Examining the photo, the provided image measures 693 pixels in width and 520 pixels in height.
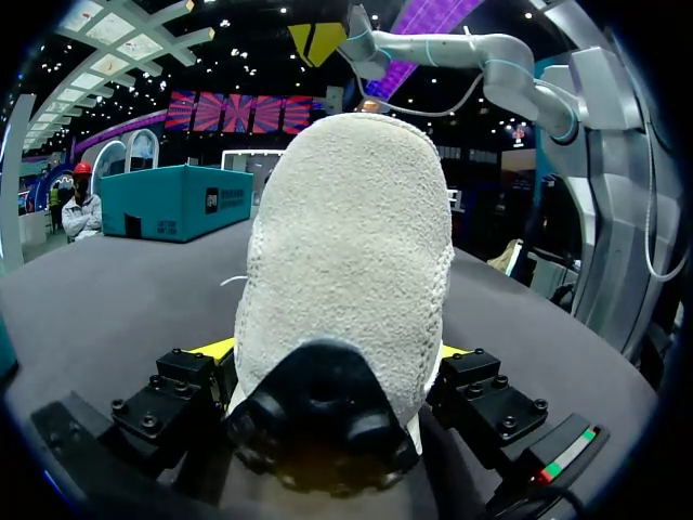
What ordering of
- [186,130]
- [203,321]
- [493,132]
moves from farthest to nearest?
[186,130]
[493,132]
[203,321]

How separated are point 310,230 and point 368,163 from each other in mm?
26

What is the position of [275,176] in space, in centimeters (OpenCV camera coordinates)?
(-2.0, -2.6, 6.8)

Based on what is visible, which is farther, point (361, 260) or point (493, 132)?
point (493, 132)

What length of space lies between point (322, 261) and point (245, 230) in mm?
495

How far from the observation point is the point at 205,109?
389.0cm

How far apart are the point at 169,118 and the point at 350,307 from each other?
635.1 cm

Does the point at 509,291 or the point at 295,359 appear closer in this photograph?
the point at 295,359

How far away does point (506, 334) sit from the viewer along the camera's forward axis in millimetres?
173

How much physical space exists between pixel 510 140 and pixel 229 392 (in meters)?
5.183

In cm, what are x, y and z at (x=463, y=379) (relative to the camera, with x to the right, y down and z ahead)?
(4.2, 4.0, 6.1)

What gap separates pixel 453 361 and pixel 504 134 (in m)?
5.259

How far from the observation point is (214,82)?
11.958ft

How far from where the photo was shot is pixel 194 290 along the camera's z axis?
0.201 m

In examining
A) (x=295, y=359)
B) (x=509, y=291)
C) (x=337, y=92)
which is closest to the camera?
(x=295, y=359)

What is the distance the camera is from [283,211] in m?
0.065

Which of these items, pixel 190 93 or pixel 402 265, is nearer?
pixel 402 265

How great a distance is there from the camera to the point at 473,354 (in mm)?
72

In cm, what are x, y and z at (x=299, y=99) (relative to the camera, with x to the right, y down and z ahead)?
(-96.7, -397.3, 462.7)

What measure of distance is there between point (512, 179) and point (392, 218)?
4.829 metres

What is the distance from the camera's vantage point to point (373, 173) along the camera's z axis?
0.063 metres

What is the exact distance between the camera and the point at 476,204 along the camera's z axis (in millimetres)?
4175

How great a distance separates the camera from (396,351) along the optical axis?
57 millimetres
